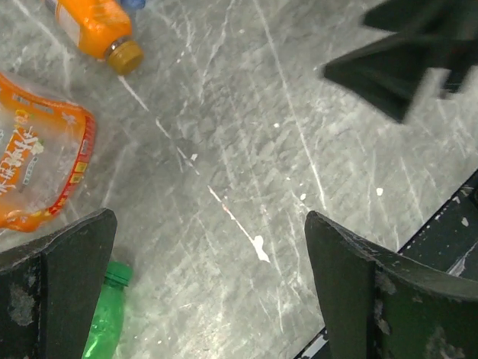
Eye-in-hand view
Measuring sideways from the cap at column 125, row 57, which edge of the frame, left or right, could a ruler reach only in the longest distance? right
Would the centre of the photo get closer to the crushed orange bottle at column 94, row 21 if the crushed orange bottle at column 94, row 21 were nudged slightly leftward? no
